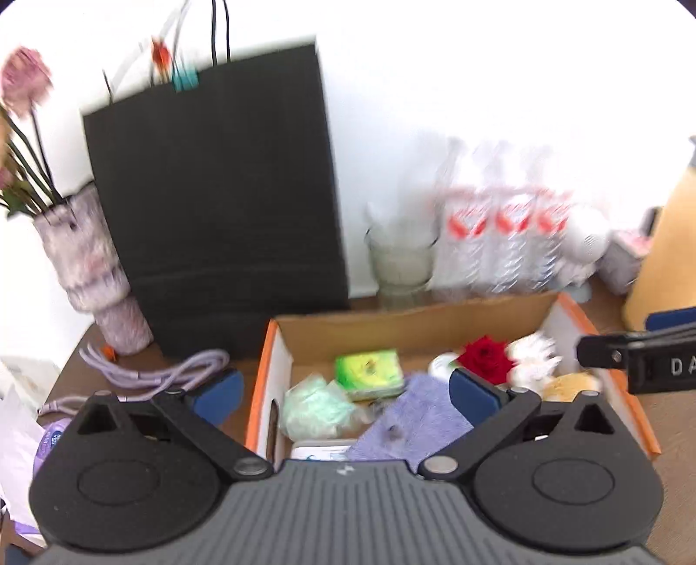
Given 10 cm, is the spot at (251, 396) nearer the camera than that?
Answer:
nope
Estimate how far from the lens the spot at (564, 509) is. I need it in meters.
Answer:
0.04 m
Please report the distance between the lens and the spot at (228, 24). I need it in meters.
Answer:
0.25 m
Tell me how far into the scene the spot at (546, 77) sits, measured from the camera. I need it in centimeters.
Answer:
28 cm
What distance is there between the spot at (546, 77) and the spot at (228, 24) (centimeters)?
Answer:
38 cm
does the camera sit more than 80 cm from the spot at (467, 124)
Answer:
nope
